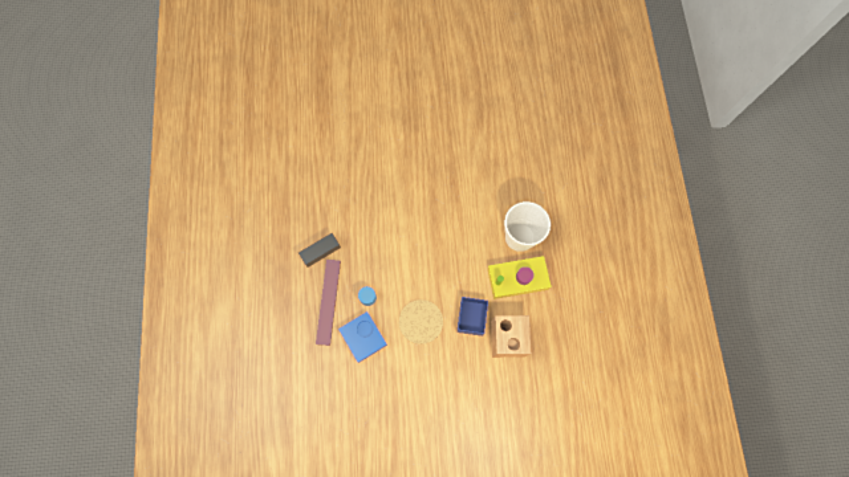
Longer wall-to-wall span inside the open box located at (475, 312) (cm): 6.1
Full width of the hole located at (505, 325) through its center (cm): 2.2
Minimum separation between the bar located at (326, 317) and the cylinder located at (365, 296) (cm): 4.5
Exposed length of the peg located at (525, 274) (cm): 2.3
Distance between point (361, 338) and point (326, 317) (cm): 8.1
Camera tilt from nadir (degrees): 16
